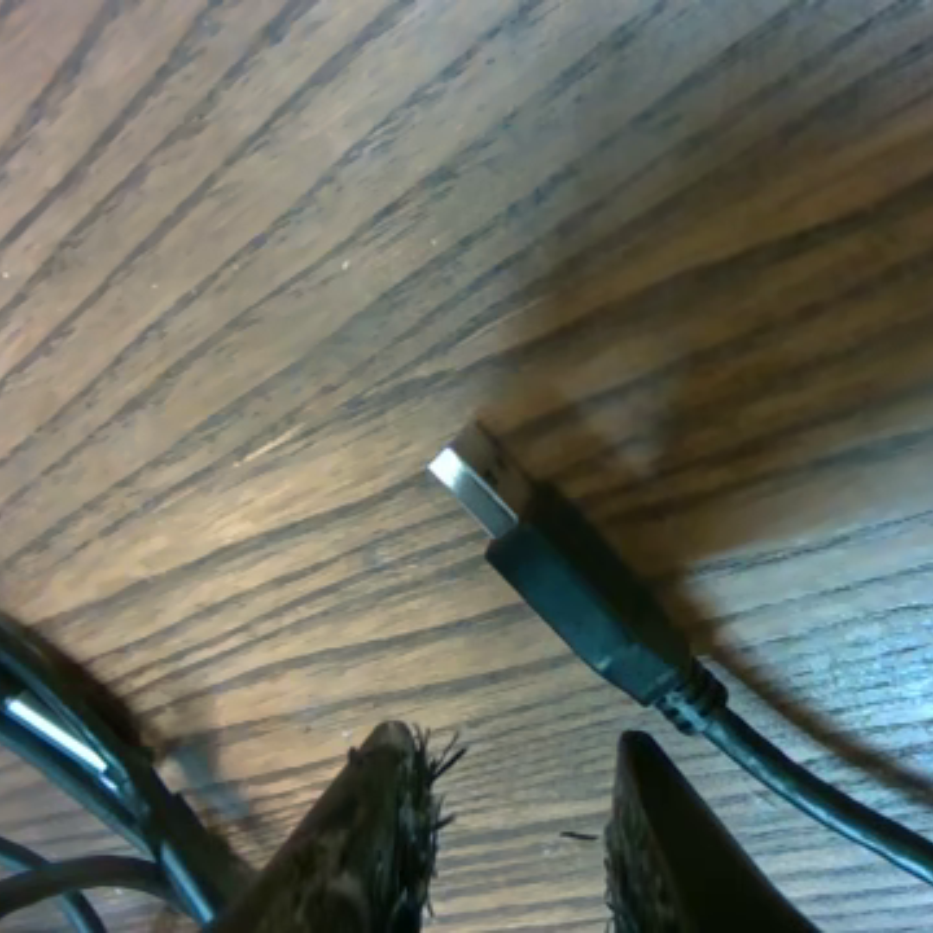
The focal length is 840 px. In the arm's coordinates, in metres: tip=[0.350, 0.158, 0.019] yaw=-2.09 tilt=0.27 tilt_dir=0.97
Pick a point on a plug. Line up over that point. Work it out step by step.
Plug: at (553, 561)
Going straight down, the gripper lands at: (584, 634)
Error right in the picture ≈ -0.002 m
Error up in the picture ≈ 0.017 m
Picture right, in the arm's axes = (cos(yaw), sin(yaw)) = (cos(-2.09), sin(-2.09)) = (-0.496, -0.868)
Picture up, in the arm's axes = (-sin(yaw), cos(yaw)) = (0.868, -0.496)
Move = error right × picture right + error up × picture up = -0.002 × (-0.496, -0.868) + 0.017 × (0.868, -0.496) = (0.016, -0.007) m
Target = tip + move = (0.350, 0.158) + (0.016, -0.007) = (0.366, 0.151) m
Distance to move = √(0.016² + (-0.007)²) = 0.017 m
Lined up before the move (within 0.02 m)? 0.017 < 0.02, so yes
